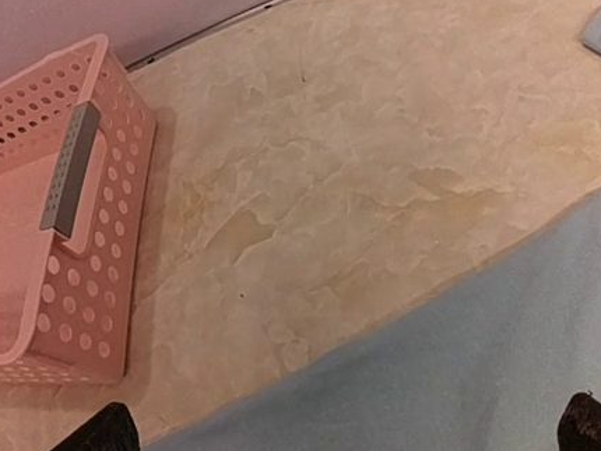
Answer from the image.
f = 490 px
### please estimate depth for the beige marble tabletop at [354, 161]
27.1 cm

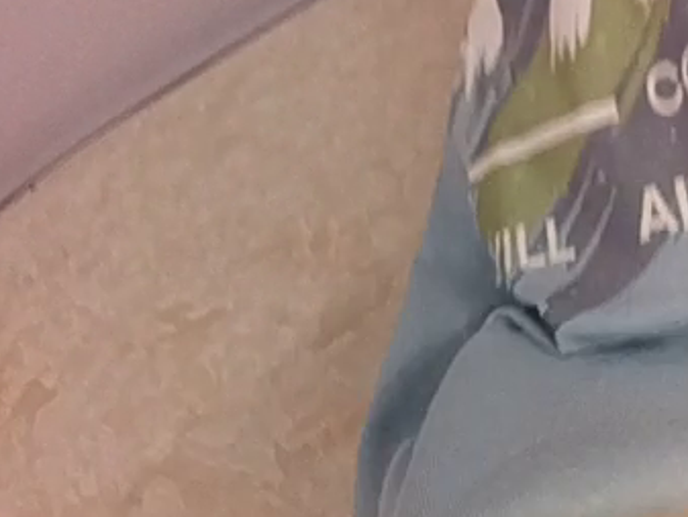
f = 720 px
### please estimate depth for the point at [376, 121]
46.4 cm

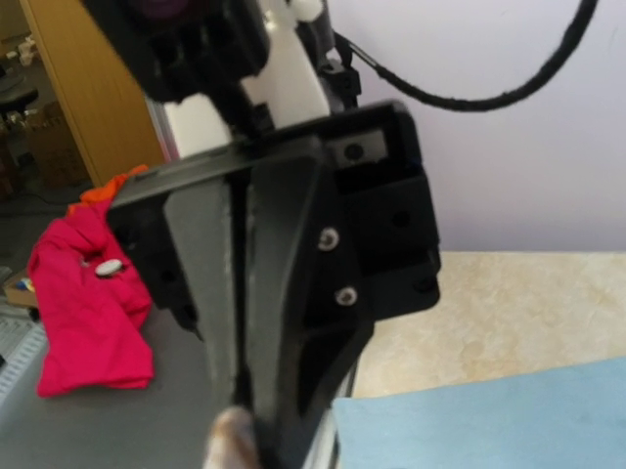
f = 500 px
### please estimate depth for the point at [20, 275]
76.6 cm

